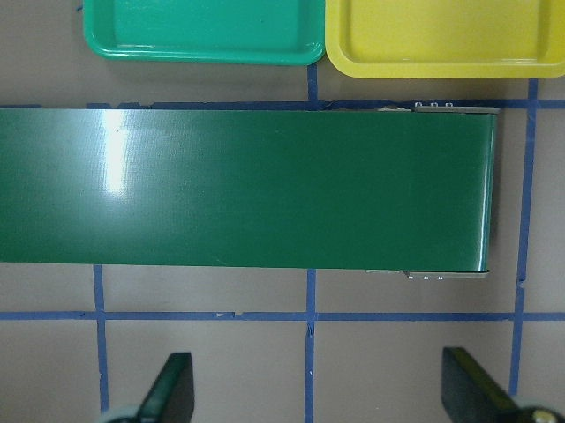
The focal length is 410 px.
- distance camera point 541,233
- 46.0 cm, roughly.
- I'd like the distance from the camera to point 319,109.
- 44.8 cm from the camera.
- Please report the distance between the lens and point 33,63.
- I'd estimate 44.7 cm.
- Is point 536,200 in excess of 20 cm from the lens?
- yes
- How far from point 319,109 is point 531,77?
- About 21.5 cm apart.
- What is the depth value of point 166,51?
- Roughly 42.0 cm from the viewpoint.
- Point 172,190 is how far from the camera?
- I'd say 39.2 cm.
